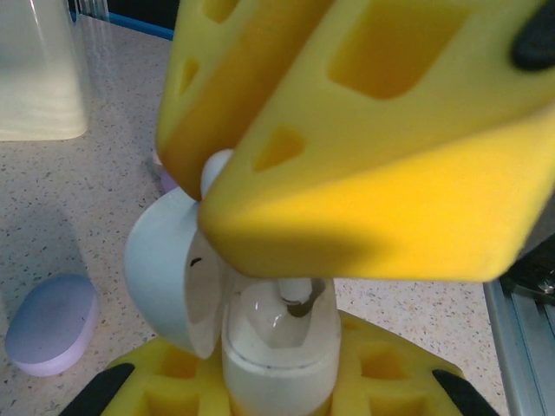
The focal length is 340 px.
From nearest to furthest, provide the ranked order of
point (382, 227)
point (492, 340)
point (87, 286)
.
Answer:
point (382, 227), point (87, 286), point (492, 340)

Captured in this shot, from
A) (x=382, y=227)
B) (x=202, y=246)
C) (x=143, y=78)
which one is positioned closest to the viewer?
(x=382, y=227)

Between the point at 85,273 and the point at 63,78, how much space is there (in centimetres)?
19.6

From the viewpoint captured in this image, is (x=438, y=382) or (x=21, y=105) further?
(x=21, y=105)

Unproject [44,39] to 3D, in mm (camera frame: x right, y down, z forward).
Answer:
(-202, -146, 290)

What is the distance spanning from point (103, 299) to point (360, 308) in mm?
193

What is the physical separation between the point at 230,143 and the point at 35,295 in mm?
218

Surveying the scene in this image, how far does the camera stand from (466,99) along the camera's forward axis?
2.5 centimetres

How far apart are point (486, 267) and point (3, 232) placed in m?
0.33

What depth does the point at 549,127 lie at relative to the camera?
2.4cm

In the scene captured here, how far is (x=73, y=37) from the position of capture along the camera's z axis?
318mm

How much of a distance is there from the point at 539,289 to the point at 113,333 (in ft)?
1.19

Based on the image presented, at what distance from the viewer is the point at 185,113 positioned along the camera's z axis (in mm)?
49

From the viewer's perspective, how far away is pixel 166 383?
0.186 ft

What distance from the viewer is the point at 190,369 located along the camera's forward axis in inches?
2.63

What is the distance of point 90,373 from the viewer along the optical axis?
202 millimetres

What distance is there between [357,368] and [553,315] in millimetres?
339

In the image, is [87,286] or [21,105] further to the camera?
[21,105]

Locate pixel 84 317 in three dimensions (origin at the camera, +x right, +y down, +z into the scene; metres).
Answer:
(-0.116, 0.066, 0.201)

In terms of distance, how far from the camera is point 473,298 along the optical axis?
297 mm

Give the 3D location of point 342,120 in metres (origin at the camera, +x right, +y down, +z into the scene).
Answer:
(0.006, -0.008, 0.031)

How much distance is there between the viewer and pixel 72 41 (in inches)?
12.42

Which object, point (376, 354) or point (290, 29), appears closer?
point (290, 29)
